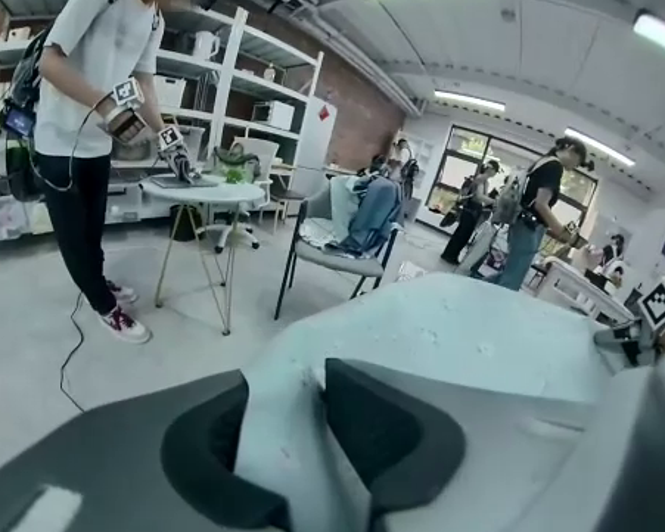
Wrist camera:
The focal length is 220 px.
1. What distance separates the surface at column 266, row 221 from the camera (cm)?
247.8 cm.
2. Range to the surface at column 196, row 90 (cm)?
163.6 cm.
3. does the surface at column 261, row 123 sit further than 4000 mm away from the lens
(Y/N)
N.
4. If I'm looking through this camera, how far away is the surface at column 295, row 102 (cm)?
212.6 cm.
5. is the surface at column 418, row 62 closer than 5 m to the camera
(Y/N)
Y.
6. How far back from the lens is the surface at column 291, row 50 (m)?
1.622 m.
